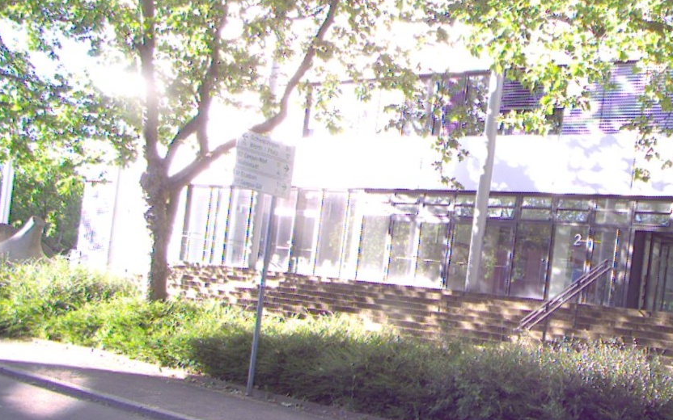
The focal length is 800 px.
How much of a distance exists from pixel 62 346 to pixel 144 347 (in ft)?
7.39

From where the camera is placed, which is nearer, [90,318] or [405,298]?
[90,318]

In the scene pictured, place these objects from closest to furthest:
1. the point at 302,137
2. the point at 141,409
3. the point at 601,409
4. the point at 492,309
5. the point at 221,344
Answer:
1. the point at 601,409
2. the point at 141,409
3. the point at 221,344
4. the point at 492,309
5. the point at 302,137

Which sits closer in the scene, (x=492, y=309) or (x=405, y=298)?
(x=492, y=309)

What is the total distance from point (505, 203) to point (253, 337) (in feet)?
62.6

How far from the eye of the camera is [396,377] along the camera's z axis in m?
10.4

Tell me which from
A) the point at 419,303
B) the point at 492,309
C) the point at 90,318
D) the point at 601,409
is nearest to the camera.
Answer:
the point at 601,409

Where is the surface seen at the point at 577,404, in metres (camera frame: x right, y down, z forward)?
(2.62, 2.03, 8.32)

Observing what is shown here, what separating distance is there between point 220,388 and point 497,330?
288 inches

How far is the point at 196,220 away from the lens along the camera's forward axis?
35337 millimetres

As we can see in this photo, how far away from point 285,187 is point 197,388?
3089 mm

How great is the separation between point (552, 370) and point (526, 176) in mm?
15676

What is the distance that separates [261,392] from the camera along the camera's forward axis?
11698 millimetres

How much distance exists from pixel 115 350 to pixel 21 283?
311 centimetres

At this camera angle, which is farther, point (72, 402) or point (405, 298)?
point (405, 298)

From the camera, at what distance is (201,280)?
25.3m

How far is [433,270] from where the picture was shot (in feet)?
102

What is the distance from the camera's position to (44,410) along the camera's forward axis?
960 cm

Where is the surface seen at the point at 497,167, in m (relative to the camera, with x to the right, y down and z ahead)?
(4.99, -1.31, 24.65)

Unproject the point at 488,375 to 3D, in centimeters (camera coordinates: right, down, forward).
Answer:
(181, 189, 934)

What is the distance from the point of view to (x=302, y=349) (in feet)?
38.9

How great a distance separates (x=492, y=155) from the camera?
20.4 meters

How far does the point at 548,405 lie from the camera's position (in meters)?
8.74
